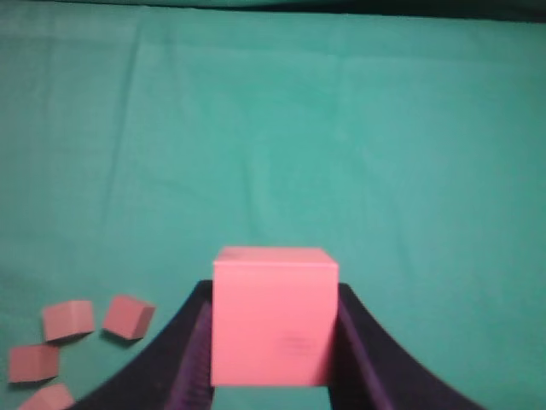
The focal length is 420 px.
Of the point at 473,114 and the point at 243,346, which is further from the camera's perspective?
the point at 473,114

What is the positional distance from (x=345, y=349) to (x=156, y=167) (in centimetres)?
38.5

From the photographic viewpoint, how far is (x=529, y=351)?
34.7 cm

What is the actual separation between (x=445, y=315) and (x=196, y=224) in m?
0.242

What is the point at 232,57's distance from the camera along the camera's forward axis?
45.8cm

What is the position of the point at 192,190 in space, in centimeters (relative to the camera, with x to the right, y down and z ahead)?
(-8.4, 0.1, 42.5)

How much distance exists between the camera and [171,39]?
475mm

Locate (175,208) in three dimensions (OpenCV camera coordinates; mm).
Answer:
(-101, 19, 423)

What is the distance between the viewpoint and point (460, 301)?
1.190ft

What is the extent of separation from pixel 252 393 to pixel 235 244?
13.1cm

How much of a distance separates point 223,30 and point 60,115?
20.6 centimetres

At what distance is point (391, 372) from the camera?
0.076 metres

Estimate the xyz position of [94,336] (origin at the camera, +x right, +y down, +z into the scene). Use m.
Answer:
(-0.171, 0.138, 0.399)

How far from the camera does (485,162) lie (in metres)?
0.390

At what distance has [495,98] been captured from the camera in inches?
15.93

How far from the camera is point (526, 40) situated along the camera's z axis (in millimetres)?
414

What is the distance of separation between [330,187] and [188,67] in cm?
20.7

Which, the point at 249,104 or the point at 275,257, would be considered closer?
the point at 275,257

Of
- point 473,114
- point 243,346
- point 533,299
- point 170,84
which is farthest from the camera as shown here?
point 170,84

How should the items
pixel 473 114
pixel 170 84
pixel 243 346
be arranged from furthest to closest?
pixel 170 84 > pixel 473 114 > pixel 243 346

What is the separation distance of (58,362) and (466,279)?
0.382 meters

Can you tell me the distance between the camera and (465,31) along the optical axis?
426mm
